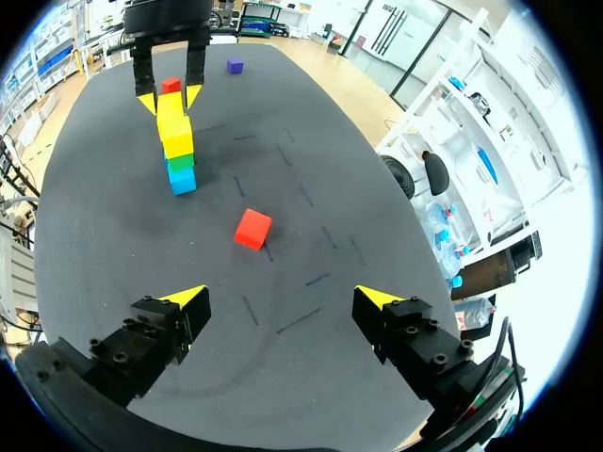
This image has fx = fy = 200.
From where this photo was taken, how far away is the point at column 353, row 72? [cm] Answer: 245.2 cm.
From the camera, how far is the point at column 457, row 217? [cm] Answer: 96.3 cm.
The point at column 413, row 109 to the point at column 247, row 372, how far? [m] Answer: 1.534 m.
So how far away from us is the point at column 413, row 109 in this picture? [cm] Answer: 101.1 cm.
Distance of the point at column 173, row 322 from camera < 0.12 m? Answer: Yes.
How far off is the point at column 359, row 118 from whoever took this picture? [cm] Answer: 177.0 cm.
